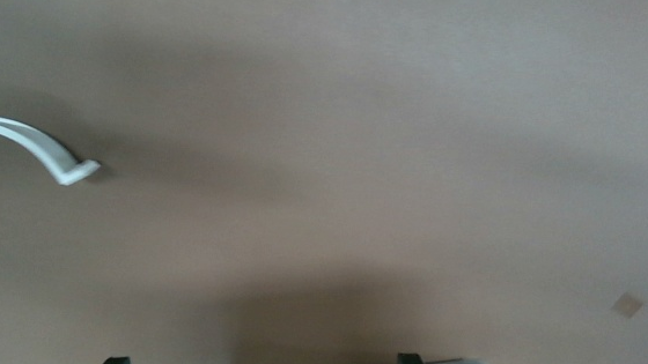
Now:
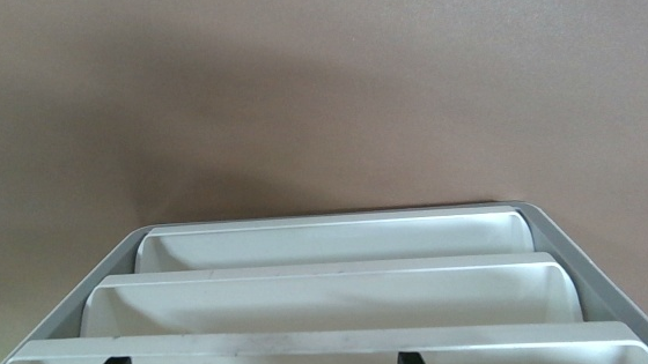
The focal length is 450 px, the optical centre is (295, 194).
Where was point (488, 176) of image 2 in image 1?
[455, 349]
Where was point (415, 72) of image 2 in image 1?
[414, 298]
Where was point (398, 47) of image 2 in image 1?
[404, 286]
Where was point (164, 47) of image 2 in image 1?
[263, 286]
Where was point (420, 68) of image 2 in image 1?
[416, 296]
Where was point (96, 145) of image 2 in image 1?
[208, 340]
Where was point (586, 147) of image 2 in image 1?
[508, 332]
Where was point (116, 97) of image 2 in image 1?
[226, 313]
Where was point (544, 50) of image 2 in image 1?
[484, 286]
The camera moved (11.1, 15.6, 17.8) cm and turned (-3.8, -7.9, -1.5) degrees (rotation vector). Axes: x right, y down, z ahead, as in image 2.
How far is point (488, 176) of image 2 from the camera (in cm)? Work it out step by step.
Same point in image 1: (455, 349)
Lens distortion: small
Corrected for the turn = (455, 349) rotated by (3.8, 7.9, 1.5) degrees = (521, 330)
Disparity in y = 330 - 176 = 154 px
Pixels from centre = 330 - 194 = 136 px
Depth = (focal length × move down - pixels from centre × move ahead) / disparity = (450 × 15.6 - 136 × 17.8) / 154 = (7020 - 2420.8) / 154 = 4599.2 / 154 = 29.9 cm
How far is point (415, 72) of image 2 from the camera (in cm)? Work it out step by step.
Same point in image 1: (414, 298)
Lens distortion: small
Corrected for the turn = (414, 298) rotated by (3.8, 7.9, 1.5) degrees = (479, 275)
Disparity in y = 275 - 72 = 203 px
Pixels from centre = 275 - 194 = 81 px
Depth = (focal length × move down - pixels from centre × move ahead) / disparity = (450 × 15.6 - 81 × 17.8) / 203 = (7020 - 1441.8) / 203 = 5578.2 / 203 = 27.5 cm
